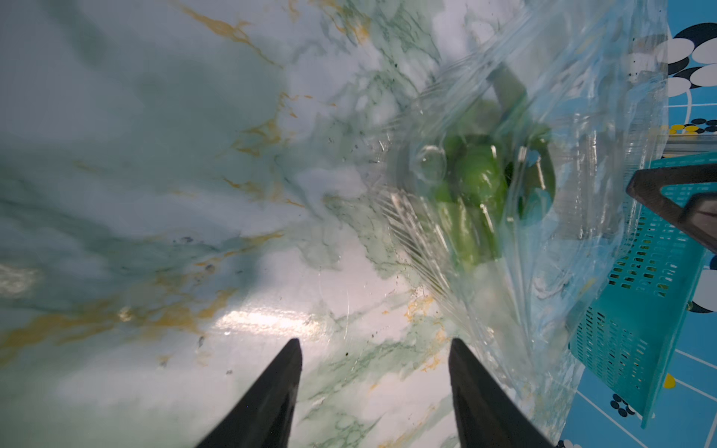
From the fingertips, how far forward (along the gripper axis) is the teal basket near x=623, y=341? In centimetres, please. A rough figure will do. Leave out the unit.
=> 14
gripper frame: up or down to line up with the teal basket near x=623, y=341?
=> down
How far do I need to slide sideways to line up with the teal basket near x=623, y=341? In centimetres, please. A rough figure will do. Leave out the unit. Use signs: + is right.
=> 31
